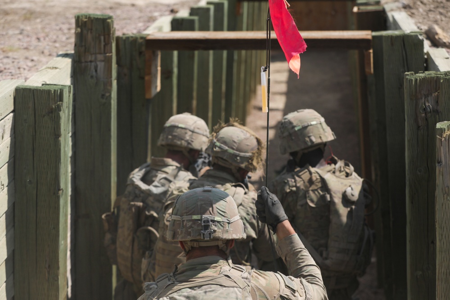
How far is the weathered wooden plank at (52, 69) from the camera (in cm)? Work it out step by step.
Endpoints: (24, 83), (71, 81)
True size ~ 38.1 cm
Apparent size = sqrt((71 - 24)**2 + (83 - 81)**2) = 47 px
Focal length ~ 1210 px
Distance from the camera = focal length * true size / apparent size = 1210 * 38.1 / 47 = 980.9 cm
